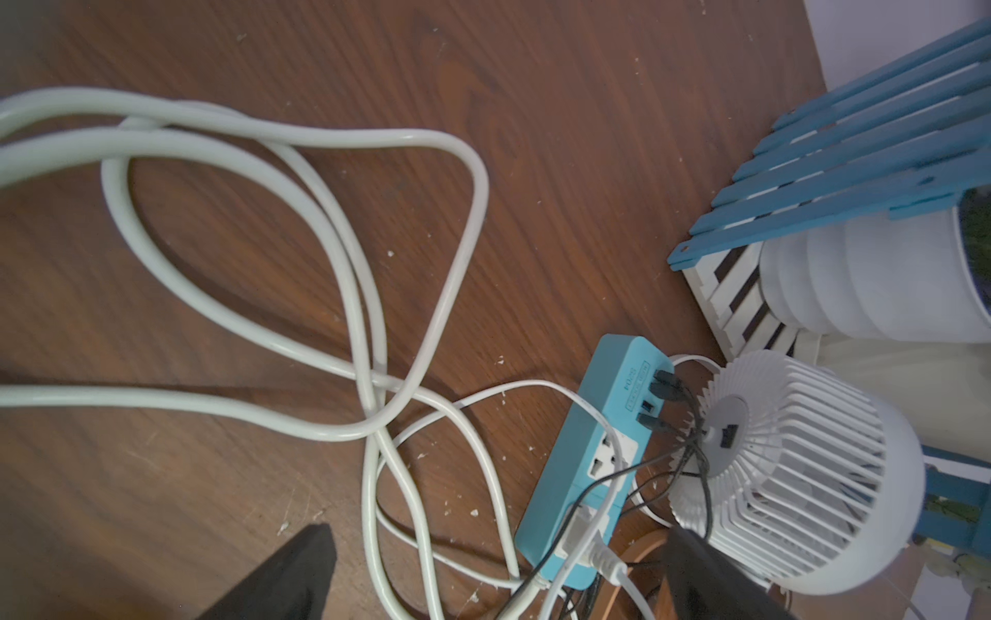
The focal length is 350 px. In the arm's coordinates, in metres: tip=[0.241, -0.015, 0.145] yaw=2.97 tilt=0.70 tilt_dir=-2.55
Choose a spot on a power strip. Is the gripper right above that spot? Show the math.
Power strip: pixel (574, 477)
Going straight down, the gripper lands at: (393, 423)
Offset right in the picture ≈ 0.108 m
Offset up in the picture ≈ -0.043 m
Picture right, in the arm's axes = (cos(yaw), sin(yaw)) = (cos(2.97), sin(2.97)) = (-0.985, 0.171)
Picture up, in the arm's axes = (-sin(yaw), cos(yaw)) = (-0.171, -0.985)
Move = offset right × picture right + offset up × picture up = 0.108 × (-0.985, 0.171) + (-0.043) × (-0.171, -0.985) = (-0.099, 0.061) m
Target = tip + move = (0.241, -0.015) + (-0.099, 0.061) = (0.142, 0.046) m
Distance to move = √((-0.099)² + 0.061²) = 0.116 m
Lined up (within 0.02 m)? 0.116 ≥ 0.02, so no
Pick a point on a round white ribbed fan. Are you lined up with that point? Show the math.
Round white ribbed fan: pixel (794, 473)
Going straight down, the gripper lands at: (393, 423)
Offset right in the picture ≈ 0.176 m
Offset up in the picture ≈ -0.024 m
Picture right, in the arm's axes = (cos(yaw), sin(yaw)) = (cos(2.97), sin(2.97)) = (-0.985, 0.171)
Picture up, in the arm's axes = (-sin(yaw), cos(yaw)) = (-0.171, -0.985)
Move = offset right × picture right + offset up × picture up = 0.176 × (-0.985, 0.171) + (-0.024) × (-0.171, -0.985) = (-0.169, 0.054) m
Target = tip + move = (0.241, -0.015) + (-0.169, 0.054) = (0.072, 0.039) m
Distance to move = √((-0.169)² + 0.054²) = 0.177 m
Lined up (within 0.02 m)? 0.177 ≥ 0.02, so no
